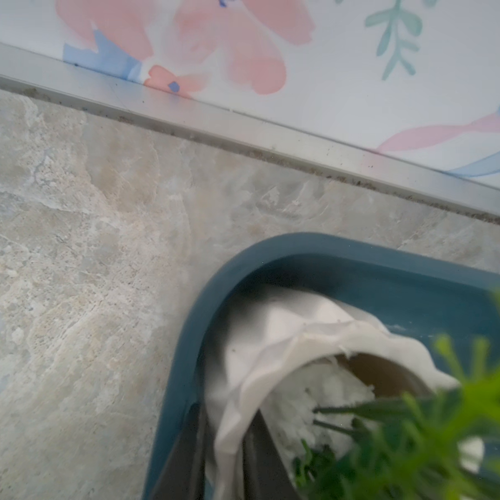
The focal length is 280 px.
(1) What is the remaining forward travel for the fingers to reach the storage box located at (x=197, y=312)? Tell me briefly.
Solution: About 1.8 cm, forward only.
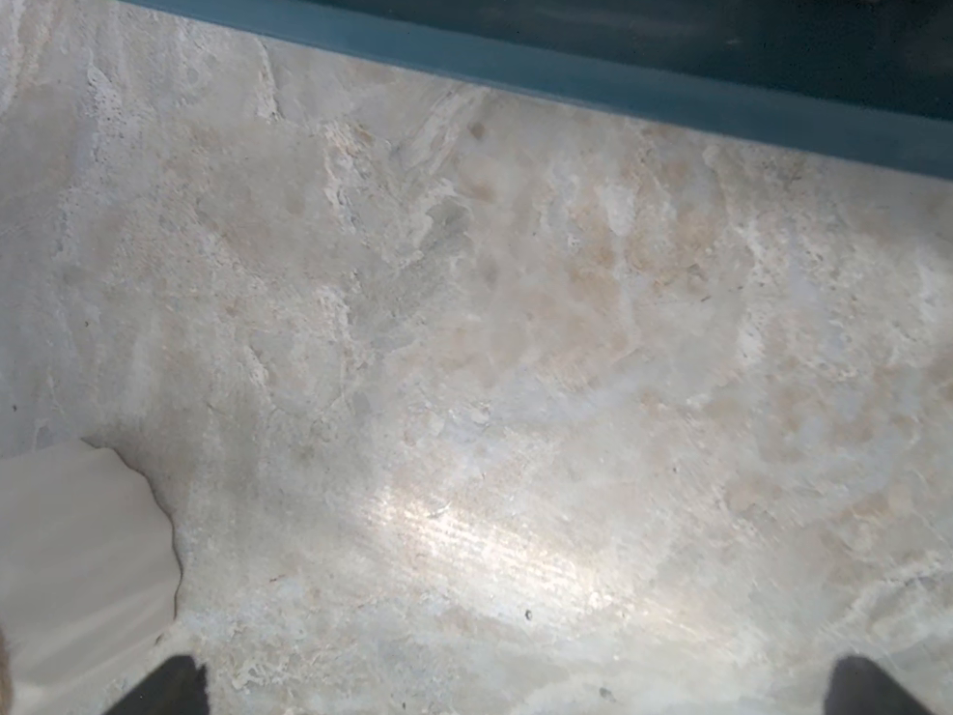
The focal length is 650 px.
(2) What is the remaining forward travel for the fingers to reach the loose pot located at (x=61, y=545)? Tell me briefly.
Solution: About 10.6 cm, forward only.
